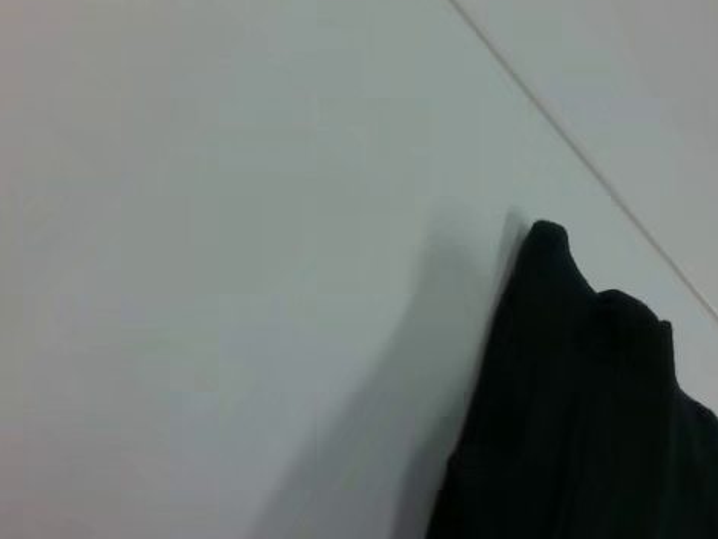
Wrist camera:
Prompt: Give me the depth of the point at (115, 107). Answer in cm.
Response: 21.6cm

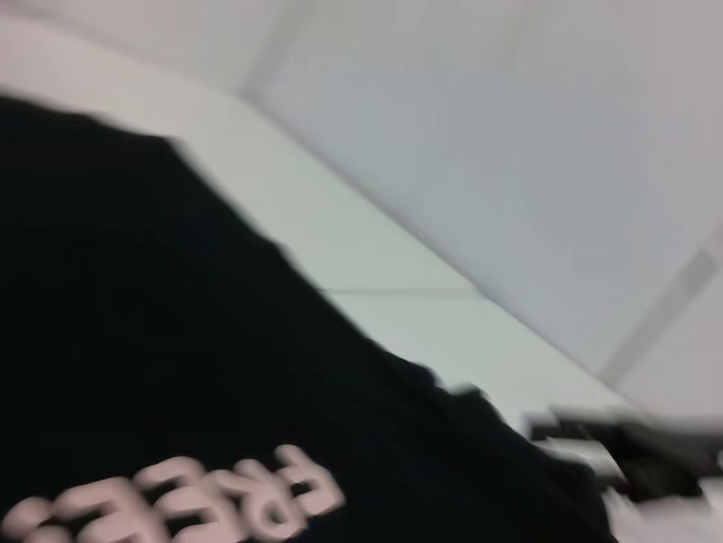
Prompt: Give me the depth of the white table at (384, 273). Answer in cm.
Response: 76.8cm

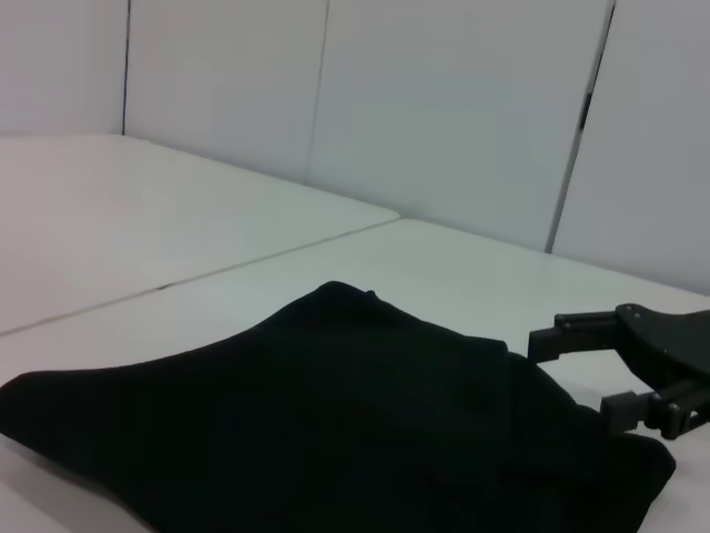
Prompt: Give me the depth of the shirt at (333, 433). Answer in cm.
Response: 34.5cm

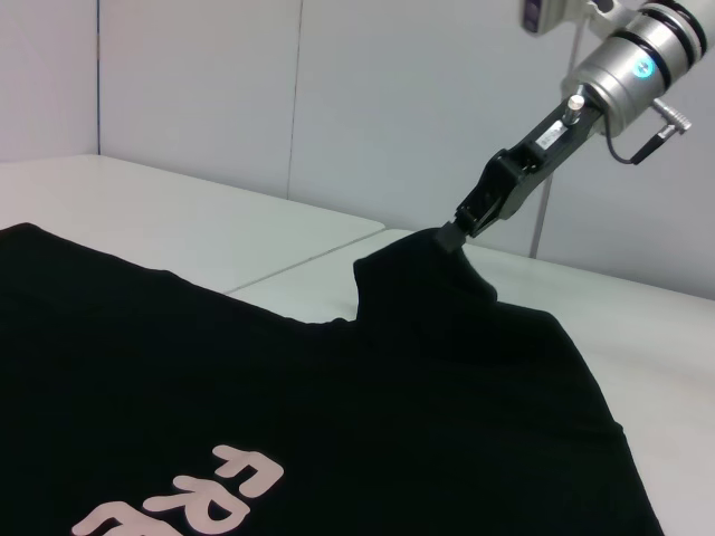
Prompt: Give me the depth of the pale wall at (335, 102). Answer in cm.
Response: 93.0cm

